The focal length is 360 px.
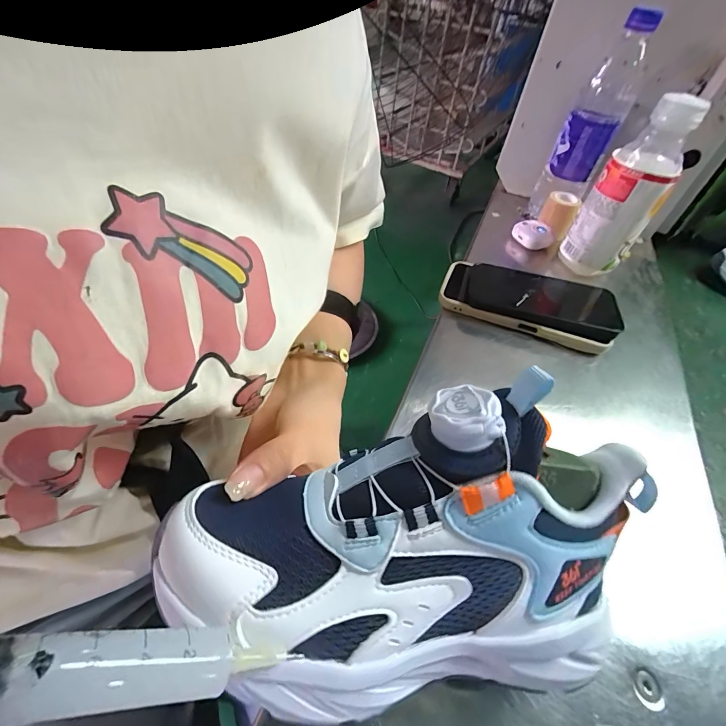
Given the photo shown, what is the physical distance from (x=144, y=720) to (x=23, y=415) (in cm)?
25.5

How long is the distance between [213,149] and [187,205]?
0.079 feet

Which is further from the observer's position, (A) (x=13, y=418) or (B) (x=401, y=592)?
(B) (x=401, y=592)

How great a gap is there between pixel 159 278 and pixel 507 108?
259.7 cm

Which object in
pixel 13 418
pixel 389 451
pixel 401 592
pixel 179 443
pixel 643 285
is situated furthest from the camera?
pixel 643 285

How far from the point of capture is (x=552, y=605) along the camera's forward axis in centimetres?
14.5

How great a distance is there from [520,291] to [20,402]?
628 millimetres

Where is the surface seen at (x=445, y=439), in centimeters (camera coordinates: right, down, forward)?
(3.3, 3.1, 14.6)

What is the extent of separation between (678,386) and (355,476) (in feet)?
1.102

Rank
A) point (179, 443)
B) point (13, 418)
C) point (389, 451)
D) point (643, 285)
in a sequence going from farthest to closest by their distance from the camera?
1. point (643, 285)
2. point (179, 443)
3. point (389, 451)
4. point (13, 418)

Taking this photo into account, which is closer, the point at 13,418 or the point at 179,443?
the point at 13,418

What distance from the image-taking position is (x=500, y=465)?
141mm

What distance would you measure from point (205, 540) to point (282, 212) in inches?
5.75

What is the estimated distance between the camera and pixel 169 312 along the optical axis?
13.5cm

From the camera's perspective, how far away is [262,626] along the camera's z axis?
4.97 inches

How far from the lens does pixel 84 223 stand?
0.380 feet

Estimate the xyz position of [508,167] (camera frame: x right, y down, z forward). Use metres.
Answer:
(0.222, -0.298, 0.552)

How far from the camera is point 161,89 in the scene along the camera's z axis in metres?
0.124

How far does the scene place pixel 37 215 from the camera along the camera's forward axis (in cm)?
10.8

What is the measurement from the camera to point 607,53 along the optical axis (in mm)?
407

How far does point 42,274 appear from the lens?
0.110m

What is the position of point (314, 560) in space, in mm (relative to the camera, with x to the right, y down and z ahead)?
(-18, 75, 139)

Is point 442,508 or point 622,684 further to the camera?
point 622,684
